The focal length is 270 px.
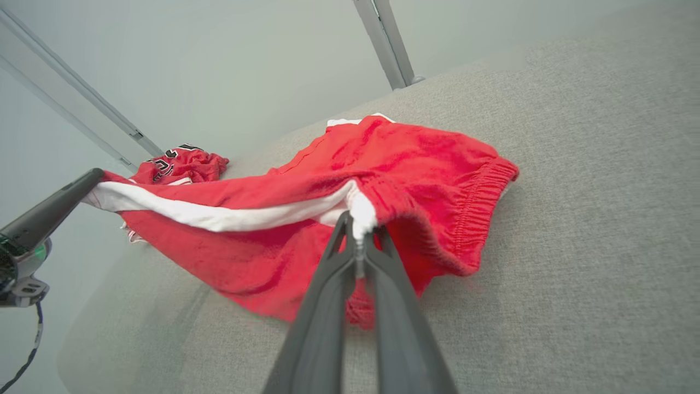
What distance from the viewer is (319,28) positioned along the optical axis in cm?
64.6

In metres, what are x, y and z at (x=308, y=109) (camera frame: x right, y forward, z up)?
(-0.124, 0.810, 0.263)

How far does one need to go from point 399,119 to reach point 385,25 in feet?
1.392

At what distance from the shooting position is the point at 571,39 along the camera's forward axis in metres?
0.294

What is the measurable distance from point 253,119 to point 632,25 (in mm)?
866

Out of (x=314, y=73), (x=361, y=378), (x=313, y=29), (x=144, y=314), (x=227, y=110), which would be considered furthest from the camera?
(x=227, y=110)

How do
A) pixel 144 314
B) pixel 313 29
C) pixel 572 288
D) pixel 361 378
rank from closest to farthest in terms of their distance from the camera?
pixel 572 288 → pixel 361 378 → pixel 144 314 → pixel 313 29

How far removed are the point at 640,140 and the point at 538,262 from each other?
0.117 meters

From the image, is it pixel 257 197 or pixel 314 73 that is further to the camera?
pixel 314 73

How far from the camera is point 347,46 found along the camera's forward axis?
0.665 meters

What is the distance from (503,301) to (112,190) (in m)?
0.304

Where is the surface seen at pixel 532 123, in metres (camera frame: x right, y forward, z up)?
(0.158, 0.228, 0.063)

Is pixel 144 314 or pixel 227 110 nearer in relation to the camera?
pixel 144 314

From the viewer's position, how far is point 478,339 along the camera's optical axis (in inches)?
6.00

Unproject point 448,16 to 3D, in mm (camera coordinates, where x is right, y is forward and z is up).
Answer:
(223, 595, 406)

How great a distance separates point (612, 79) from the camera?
222mm

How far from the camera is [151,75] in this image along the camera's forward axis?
81.3 cm

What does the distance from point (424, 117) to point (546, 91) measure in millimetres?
119

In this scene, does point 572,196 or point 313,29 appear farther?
point 313,29

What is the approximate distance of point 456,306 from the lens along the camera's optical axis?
0.167 meters

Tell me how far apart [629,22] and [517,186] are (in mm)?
267

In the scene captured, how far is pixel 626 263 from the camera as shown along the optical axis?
0.137 metres

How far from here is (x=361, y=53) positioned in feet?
2.206
